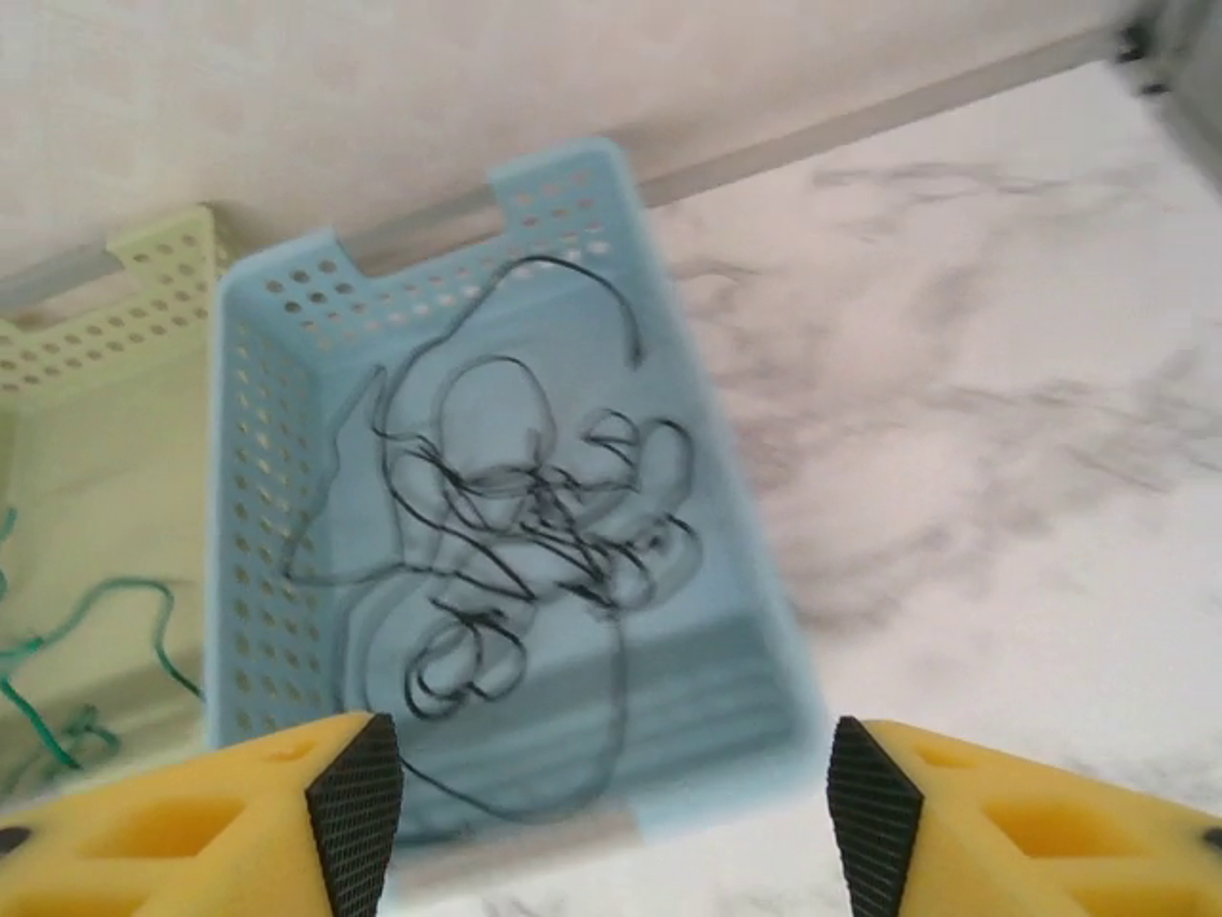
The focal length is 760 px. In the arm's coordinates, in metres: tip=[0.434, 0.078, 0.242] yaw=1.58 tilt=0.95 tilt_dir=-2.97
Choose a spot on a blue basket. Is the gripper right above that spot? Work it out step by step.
Blue basket: at (256, 478)
Going straight down, the gripper lands at: (727, 810)
Error right in the image ~ -0.208 m
Error up in the image ~ 0.140 m
Image right, in the arm's axes = (cos(yaw), sin(yaw)) = (cos(1.58), sin(1.58)) = (-0.009, 1.000)
Image up, in the arm's axes = (-sin(yaw), cos(yaw)) = (-1.000, -0.009)
Move = error right * image right + error up * image up = -0.208 * (-0.009, 1.000) + 0.140 * (-1.000, -0.009) = (-0.138, -0.209) m
New position = tip + move = (0.434, 0.078) + (-0.138, -0.209) = (0.296, -0.131) m
Distance to move = sqrt((-0.138)**2 + (-0.209)**2) = 0.250 m
Lined up (within 0.02 m)? 0.250 >= 0.02, so no
